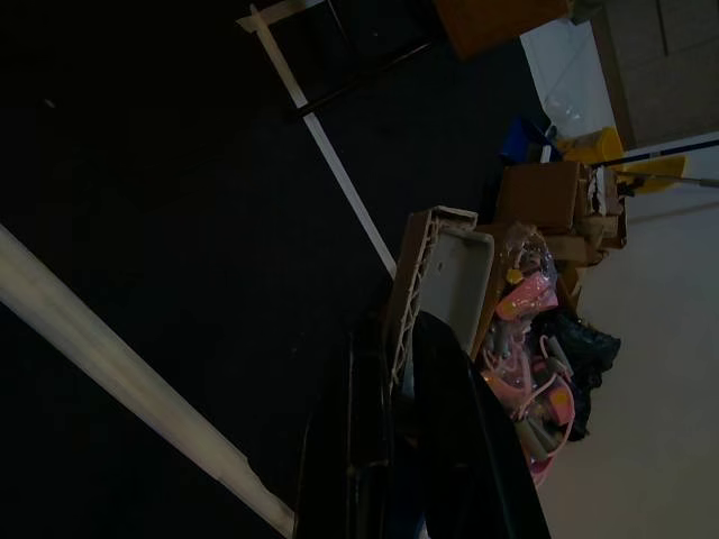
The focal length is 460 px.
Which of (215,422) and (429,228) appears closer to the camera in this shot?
(429,228)

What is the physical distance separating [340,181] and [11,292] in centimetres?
66.1

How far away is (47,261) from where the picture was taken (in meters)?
0.652

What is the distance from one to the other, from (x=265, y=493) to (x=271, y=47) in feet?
2.962

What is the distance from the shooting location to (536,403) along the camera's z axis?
94.9 cm

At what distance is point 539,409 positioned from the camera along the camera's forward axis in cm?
94.9

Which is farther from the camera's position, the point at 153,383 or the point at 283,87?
the point at 283,87

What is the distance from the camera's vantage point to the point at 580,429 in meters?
1.023

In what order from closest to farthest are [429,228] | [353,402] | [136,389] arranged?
1. [353,402]
2. [429,228]
3. [136,389]

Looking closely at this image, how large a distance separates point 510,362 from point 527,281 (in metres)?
0.180

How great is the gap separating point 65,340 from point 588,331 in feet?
3.615

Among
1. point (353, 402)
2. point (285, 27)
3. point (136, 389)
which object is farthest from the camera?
point (285, 27)

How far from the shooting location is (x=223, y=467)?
82.7 cm

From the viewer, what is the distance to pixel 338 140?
1055 mm

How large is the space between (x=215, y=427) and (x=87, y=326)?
0.290 m

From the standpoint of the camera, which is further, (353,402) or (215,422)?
(215,422)

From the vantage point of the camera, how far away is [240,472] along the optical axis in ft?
2.790

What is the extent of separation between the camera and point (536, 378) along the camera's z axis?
3.224 feet

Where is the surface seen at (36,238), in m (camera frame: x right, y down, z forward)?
(-0.464, -0.036, 0.646)

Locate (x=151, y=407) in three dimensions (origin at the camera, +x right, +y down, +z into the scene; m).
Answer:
(-0.344, 0.239, 0.745)

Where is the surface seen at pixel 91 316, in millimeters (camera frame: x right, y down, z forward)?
(-409, 81, 686)

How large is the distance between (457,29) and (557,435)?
0.824 m

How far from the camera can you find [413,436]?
79mm
